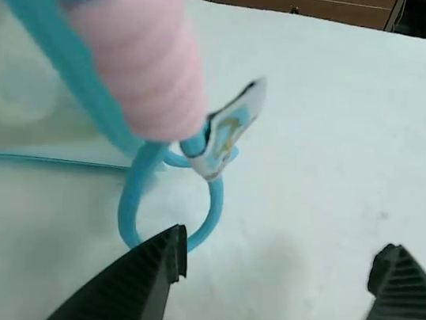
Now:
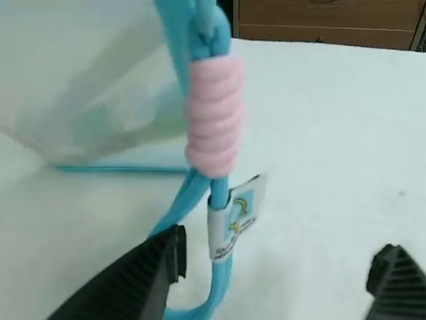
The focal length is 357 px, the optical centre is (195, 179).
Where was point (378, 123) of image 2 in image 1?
[362, 119]
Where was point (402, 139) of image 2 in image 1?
[388, 142]
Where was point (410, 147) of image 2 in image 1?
[397, 153]
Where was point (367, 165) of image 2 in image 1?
[346, 172]
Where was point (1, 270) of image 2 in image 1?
out of view
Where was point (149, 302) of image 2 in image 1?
on the gripper
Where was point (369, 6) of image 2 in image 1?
out of view
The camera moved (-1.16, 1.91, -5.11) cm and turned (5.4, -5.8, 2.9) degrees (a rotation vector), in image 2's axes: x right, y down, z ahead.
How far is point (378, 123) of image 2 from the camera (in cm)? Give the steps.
Match in image 1: (362, 119)
Lens distortion: small
Without the rotation = (362, 119) rotated by (-5.4, 5.8, -2.9) degrees = (403, 141)
Parallax in x = 403 - 378 = 25 px
Pixels from centre = 403 - 195 = 208 px
Depth = (focal length * move right - pixels from centre * move ahead) / parallax = (357 * (-1.16) - 208 * (-5.11)) / 25 = (-414.12 - (-1062.88)) / 25 = 648.76 / 25 = 26.0 cm
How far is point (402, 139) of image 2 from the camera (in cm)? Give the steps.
Match in image 1: (388, 142)
Lens distortion: small
Without the rotation = (388, 142) rotated by (-5.4, 5.8, -2.9) degrees = (435, 163)
Parallax in x = 435 - 402 = 33 px
Pixels from centre = 435 - 195 = 240 px
Depth = (focal length * move right - pixels from centre * move ahead) / parallax = (357 * (-1.16) - 240 * (-5.11)) / 33 = (-414.12 - (-1226.4)) / 33 = 812.28 / 33 = 24.6 cm
